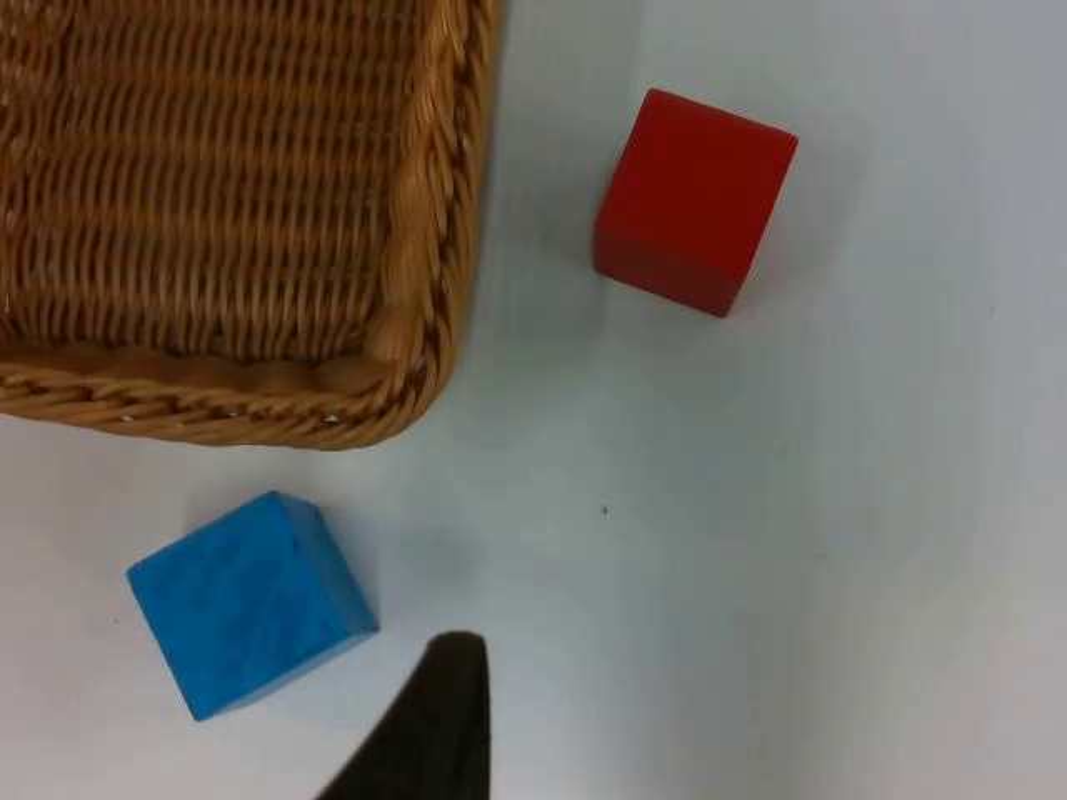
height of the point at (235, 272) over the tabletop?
About 1.6 centimeters
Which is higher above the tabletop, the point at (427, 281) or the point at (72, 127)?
The point at (427, 281)
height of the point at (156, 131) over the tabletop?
About 1.6 centimeters
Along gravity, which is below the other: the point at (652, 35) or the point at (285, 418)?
The point at (652, 35)
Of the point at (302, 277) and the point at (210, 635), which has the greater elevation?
The point at (210, 635)
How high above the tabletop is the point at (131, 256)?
About 1.5 centimeters
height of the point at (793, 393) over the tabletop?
About 0.0 centimeters
